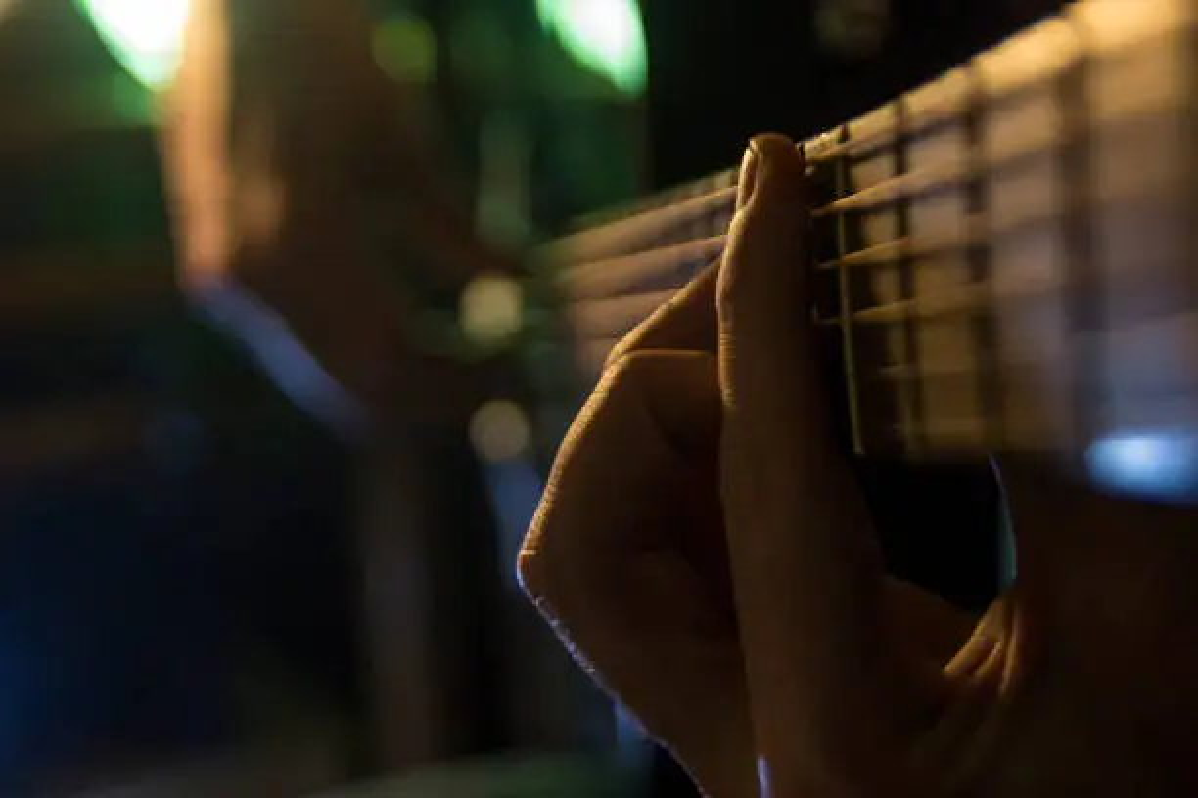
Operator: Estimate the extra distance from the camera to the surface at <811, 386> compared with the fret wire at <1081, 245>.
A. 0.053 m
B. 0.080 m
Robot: A
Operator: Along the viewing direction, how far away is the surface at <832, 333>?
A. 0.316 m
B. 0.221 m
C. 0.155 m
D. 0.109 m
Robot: A
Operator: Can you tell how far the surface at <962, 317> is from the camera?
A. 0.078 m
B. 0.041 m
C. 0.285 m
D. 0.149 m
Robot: C
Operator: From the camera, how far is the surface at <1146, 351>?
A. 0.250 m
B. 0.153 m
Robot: A
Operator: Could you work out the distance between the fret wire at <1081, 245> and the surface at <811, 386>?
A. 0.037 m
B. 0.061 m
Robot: B
